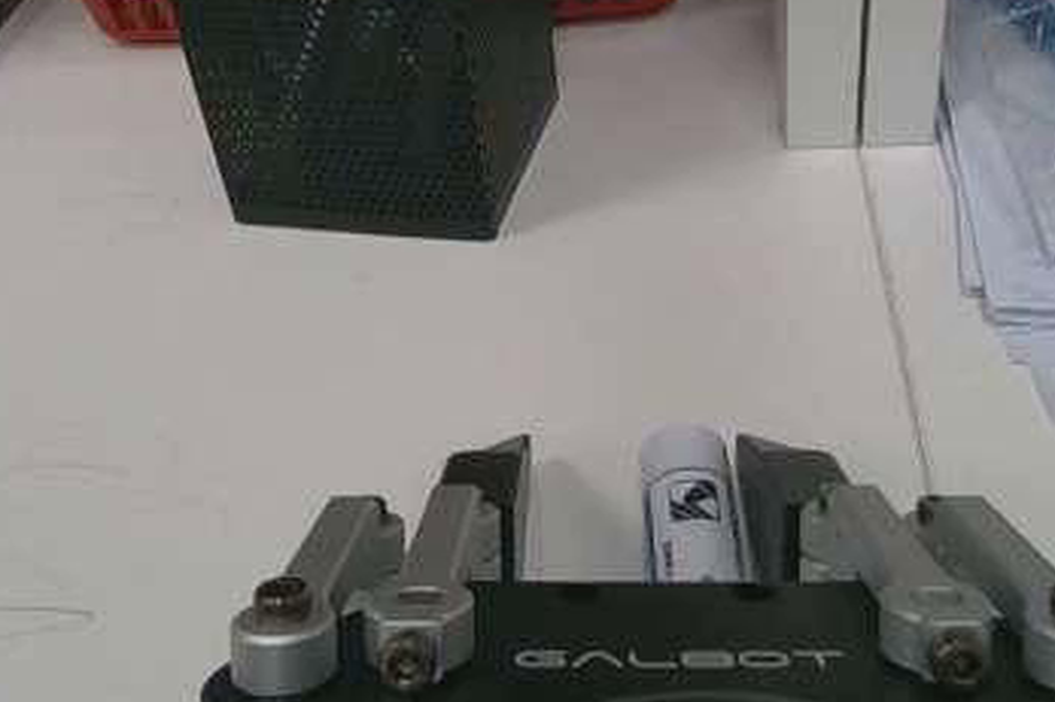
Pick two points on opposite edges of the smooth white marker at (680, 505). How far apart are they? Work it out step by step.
True size ≈ 1.6 cm
Opposite edges: (642, 508), (733, 502)
Size in pixels = √((733 − 642)² + (508 − 502)²) = 91 px
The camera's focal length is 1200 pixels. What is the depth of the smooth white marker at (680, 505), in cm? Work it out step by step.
Distance from the camera = focal length × true size ÷ size in pixels = 1200 × 1.6 ÷ 91 = 21.1 cm
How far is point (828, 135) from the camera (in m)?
0.315
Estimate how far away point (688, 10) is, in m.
0.387
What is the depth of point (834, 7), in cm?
29.3
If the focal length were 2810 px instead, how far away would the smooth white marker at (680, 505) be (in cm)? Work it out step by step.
Distance from the camera = focal length × true size ÷ size in pixels = 2810 × 1.6 ÷ 91 = 49.4 cm
